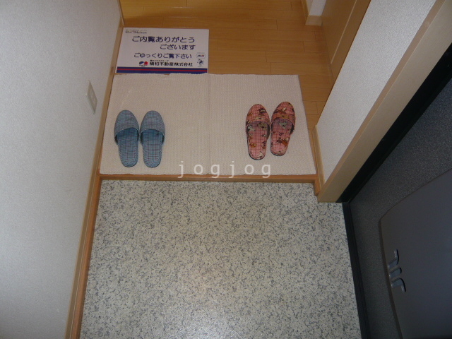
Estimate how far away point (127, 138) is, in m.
1.383
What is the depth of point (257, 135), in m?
1.421
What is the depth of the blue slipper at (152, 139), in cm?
141.8
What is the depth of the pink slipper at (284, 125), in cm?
146.7
